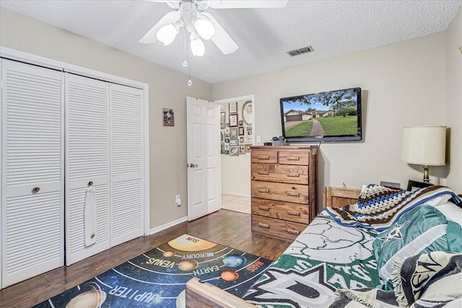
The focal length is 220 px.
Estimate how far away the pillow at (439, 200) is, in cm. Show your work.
Opposite edges: (425, 204), (451, 196)
True span ≈ 19.1 cm
Span in the image = sqrt((451 - 425)^2 + (204 - 196)^2) = 27 px
Depth = focal length * true span / span in the image = 220 * 19.1 / 27 = 155.6 cm
